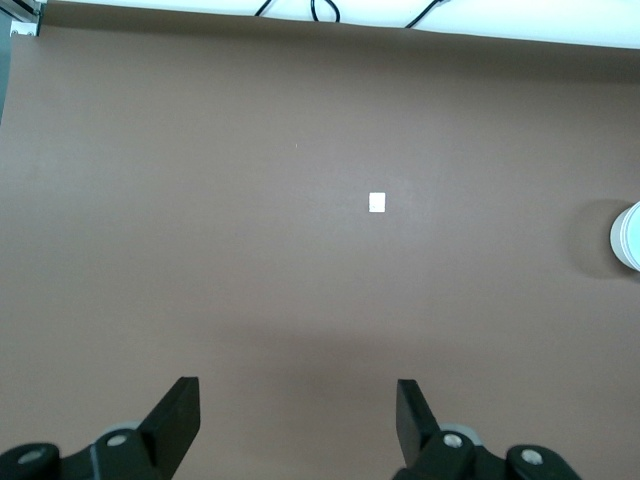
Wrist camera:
Please verify whether the lens is less than 100 centimeters from the small white tag located at (378,203). Yes
Please verify whether the lens is less than 30 centimeters from point (311,443). No
Please verify whether the lens is less than 40 centimeters from point (260,385). No
